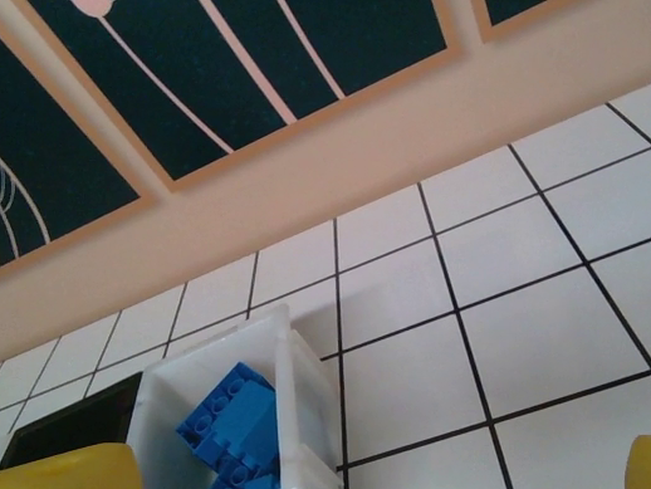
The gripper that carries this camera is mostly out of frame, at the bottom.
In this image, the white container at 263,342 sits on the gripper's left.
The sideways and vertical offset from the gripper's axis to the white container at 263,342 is 3.0 in left and 4.7 in down.
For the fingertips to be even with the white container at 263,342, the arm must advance 8.9 in.
